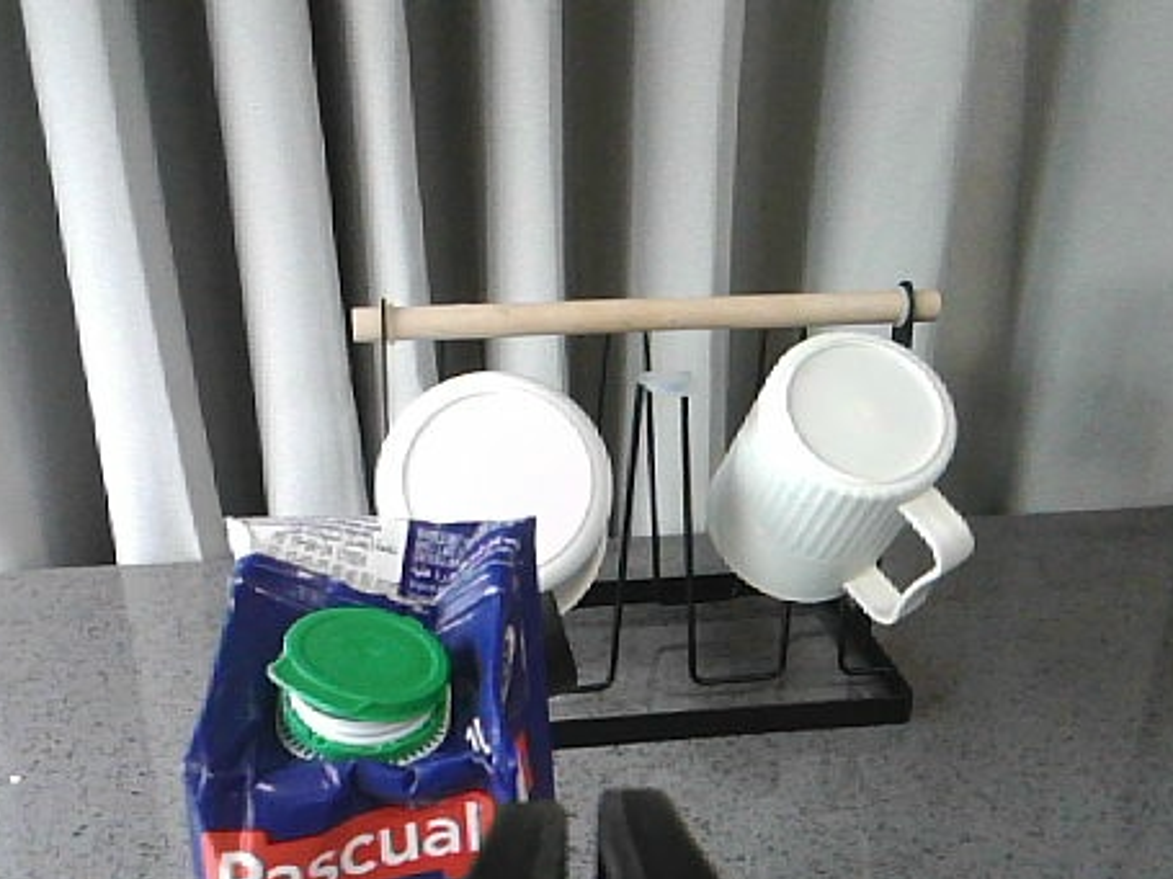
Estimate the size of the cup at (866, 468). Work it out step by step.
Actual size ≈ 11.4 cm
Opposite edges: (797, 598), (924, 362)
Apparent size = √((924 - 797)² + (598 - 362)²) = 268 px
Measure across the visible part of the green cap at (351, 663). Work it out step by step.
Actual size ≈ 3.2 cm
Opposite edges: (274, 663), (449, 663)
Apparent size = 449 - 274 = 175 px
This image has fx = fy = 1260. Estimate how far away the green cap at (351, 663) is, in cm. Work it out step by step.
Distance = focal length · actual size / apparent size = 1260 · 3.2 / 175 = 23.0 cm
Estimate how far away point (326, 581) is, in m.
0.253
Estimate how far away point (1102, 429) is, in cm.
76.2
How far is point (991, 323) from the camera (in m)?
0.754
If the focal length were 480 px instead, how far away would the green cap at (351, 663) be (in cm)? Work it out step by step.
Distance = focal length · actual size / apparent size = 480 · 3.2 / 175 = 8.8 cm
